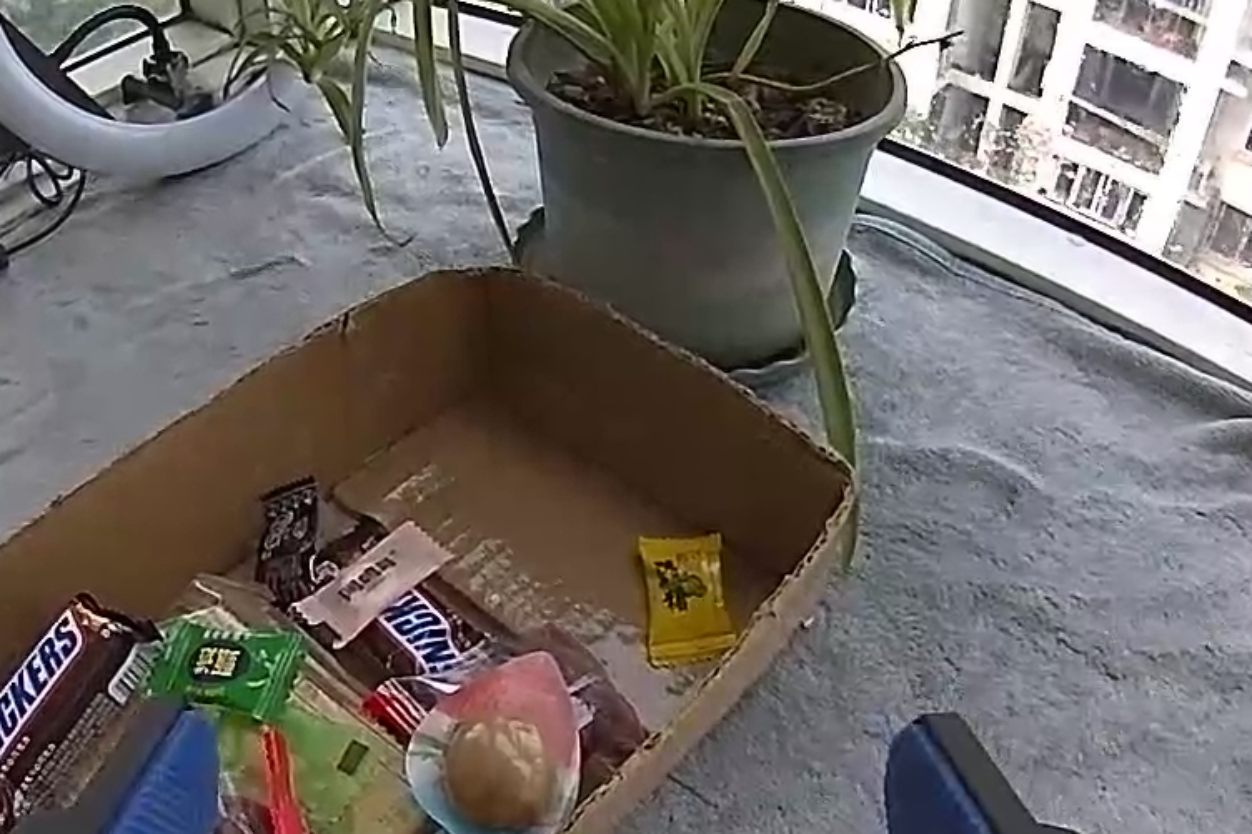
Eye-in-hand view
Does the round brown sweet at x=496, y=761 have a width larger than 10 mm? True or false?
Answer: True
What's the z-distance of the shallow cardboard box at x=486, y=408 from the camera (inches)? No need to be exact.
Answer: 15 in
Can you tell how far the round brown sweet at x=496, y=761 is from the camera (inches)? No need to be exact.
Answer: 9 in
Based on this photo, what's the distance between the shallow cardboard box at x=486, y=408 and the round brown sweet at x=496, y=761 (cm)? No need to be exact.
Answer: 19 cm
